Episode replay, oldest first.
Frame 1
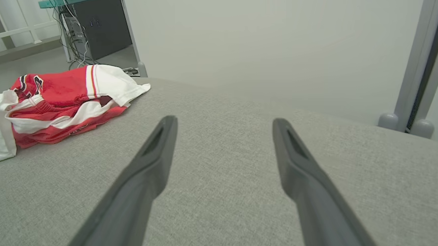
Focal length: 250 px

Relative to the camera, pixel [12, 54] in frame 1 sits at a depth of 2.229 meters.
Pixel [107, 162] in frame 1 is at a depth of 0.313 meters.
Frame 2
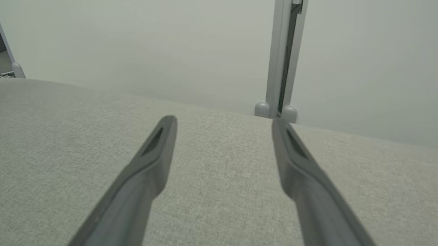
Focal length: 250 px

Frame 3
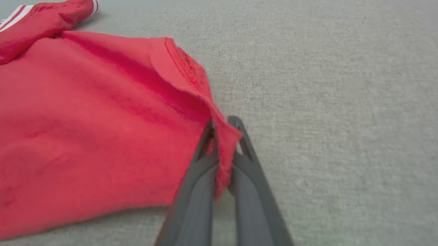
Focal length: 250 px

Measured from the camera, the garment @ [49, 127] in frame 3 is 0.150 meters away.
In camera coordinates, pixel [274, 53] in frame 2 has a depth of 0.562 meters.
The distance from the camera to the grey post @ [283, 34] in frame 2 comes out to 0.534 meters.
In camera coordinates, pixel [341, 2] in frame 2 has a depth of 0.461 meters.
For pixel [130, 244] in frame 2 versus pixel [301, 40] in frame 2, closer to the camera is pixel [130, 244] in frame 2.
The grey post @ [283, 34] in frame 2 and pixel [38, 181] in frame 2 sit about 0.506 meters from each other.
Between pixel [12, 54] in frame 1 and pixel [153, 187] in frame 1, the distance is 2.950 meters.
